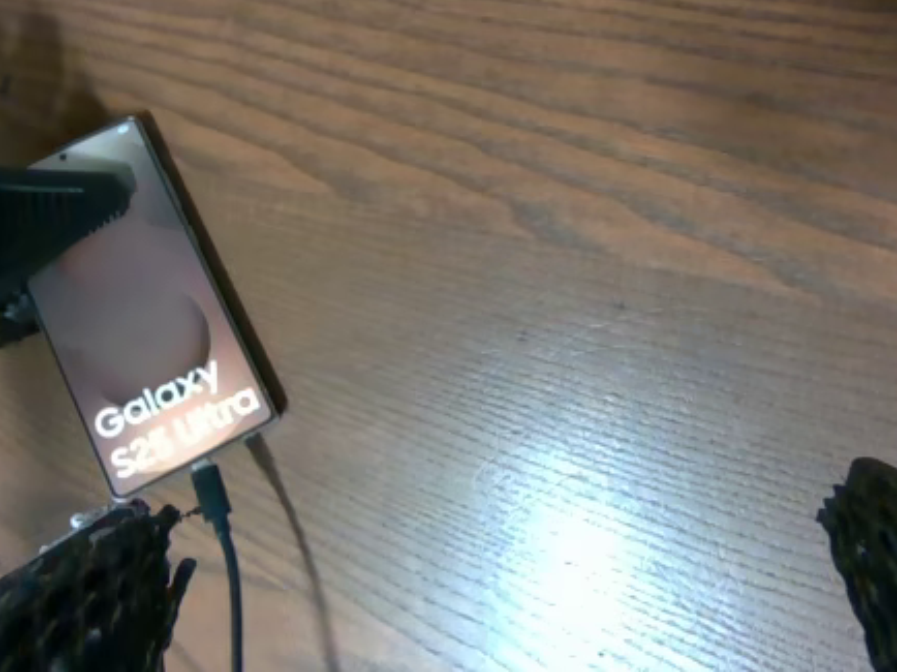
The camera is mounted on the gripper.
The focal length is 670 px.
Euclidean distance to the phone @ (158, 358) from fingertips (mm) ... 257
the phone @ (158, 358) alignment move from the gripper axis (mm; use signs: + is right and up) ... -147, -82
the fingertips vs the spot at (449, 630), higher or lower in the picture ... higher
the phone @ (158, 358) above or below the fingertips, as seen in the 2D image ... above
